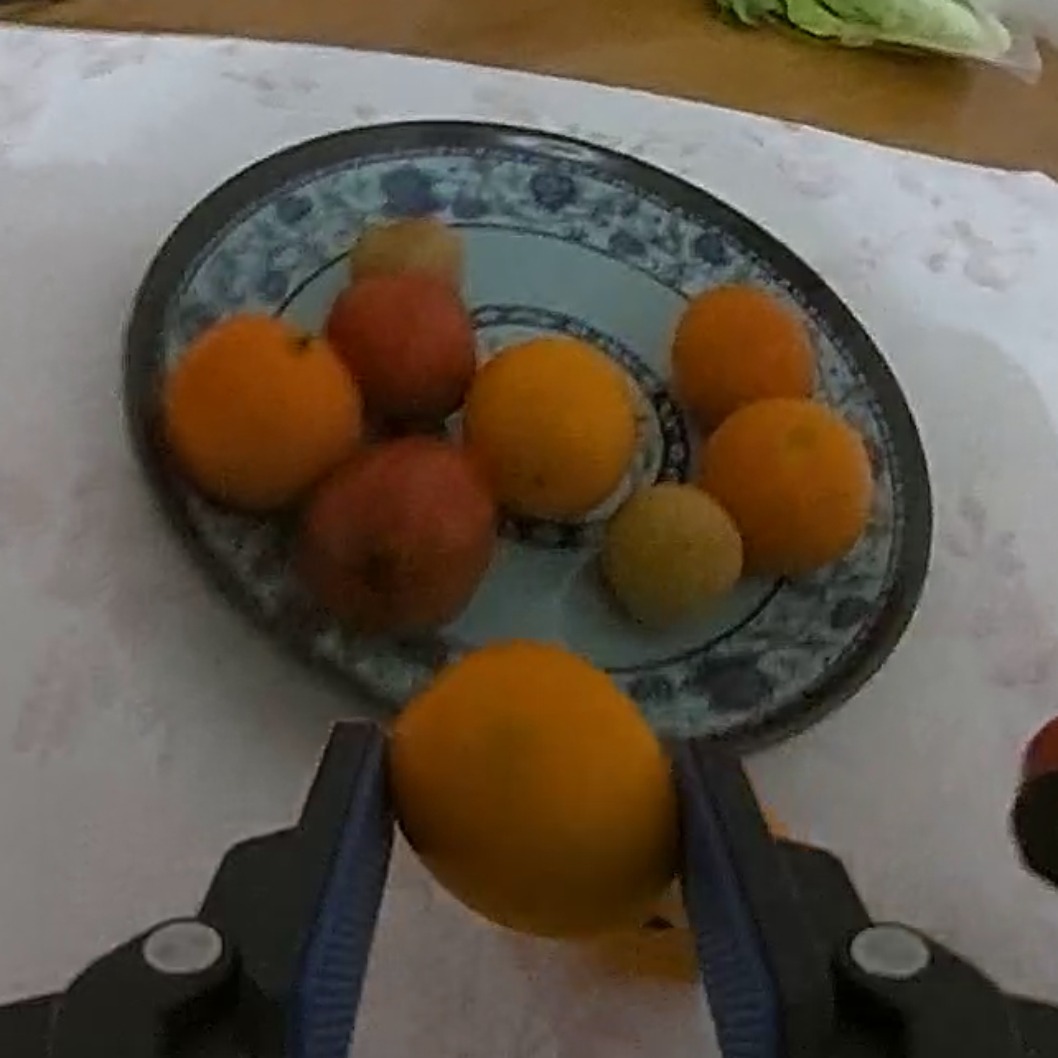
Question: From the patterned plate @ <579, 238>, how far is the round orange @ <257, 402> (inches)? A rough figure will do.
Answer: I'd say 5 inches.

Question: Is the round orange @ <257, 402>'s width bigger than 3 inches? True or false?
Answer: False.

Question: Which is nearest the camera out of the patterned plate @ <579, 238> and the round orange @ <257, 402>?
Answer: The round orange is the nearer one.

